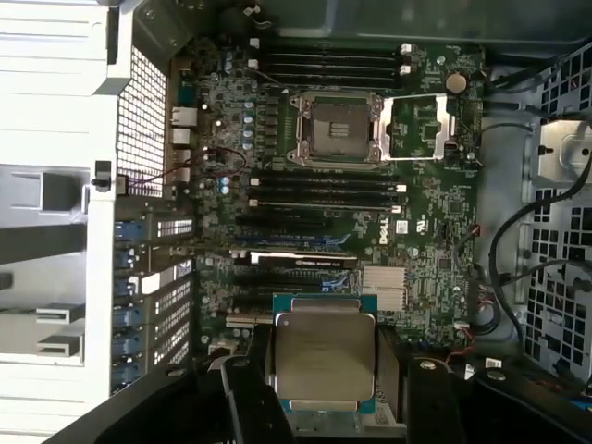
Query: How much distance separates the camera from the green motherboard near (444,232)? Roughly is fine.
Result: 37 cm.
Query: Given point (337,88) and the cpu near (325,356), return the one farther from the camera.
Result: I think point (337,88).
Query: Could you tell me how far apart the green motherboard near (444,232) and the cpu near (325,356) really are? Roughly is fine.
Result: Roughly 26 cm.
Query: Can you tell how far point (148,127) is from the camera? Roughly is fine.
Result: It's 30 cm away.
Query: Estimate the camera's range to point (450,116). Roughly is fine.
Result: 33 cm, roughly.
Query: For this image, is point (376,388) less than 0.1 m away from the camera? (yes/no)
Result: No
